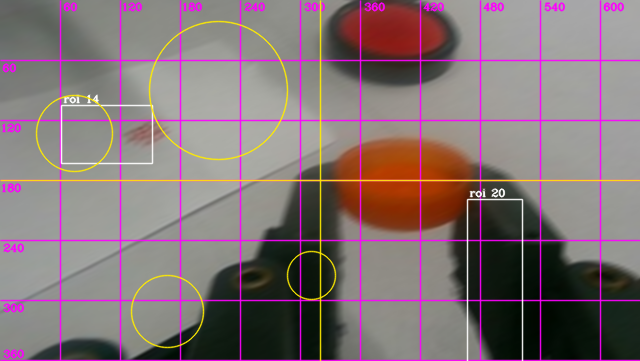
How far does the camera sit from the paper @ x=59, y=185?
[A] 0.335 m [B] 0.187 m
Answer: [B] 0.187 m
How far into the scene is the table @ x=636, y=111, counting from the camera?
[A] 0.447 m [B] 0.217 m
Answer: [B] 0.217 m
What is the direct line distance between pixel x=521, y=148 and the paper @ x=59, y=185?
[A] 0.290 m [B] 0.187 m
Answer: [B] 0.187 m
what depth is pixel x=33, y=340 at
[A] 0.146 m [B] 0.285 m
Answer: [A] 0.146 m
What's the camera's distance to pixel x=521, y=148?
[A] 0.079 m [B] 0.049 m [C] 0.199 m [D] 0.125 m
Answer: [C] 0.199 m
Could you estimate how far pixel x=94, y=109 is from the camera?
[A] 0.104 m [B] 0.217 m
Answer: [B] 0.217 m
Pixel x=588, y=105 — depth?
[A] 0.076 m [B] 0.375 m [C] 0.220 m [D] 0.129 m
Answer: [C] 0.220 m
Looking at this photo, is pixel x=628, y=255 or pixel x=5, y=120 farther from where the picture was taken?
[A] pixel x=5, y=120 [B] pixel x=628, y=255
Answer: [A] pixel x=5, y=120
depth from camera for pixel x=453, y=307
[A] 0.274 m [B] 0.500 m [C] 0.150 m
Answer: [C] 0.150 m
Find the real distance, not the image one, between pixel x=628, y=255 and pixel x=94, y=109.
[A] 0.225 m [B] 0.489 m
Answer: [A] 0.225 m
